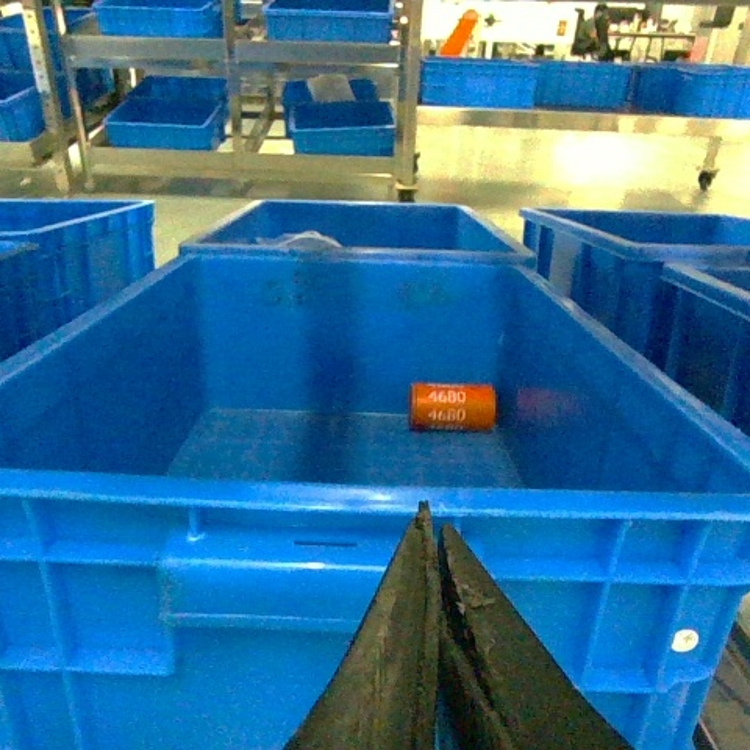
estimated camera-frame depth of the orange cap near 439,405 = 58.2 cm
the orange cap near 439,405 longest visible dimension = 8.0 cm
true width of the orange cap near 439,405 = 4.2 cm
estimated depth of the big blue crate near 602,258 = 69.2 cm
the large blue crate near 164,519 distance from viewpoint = 20.0 cm
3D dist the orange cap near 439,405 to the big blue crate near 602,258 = 27.5 cm
